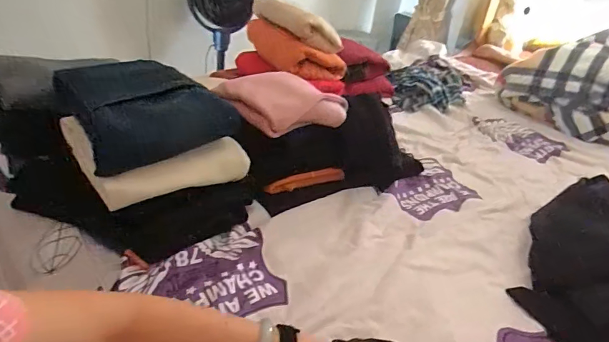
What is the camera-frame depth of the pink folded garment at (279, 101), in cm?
87.4
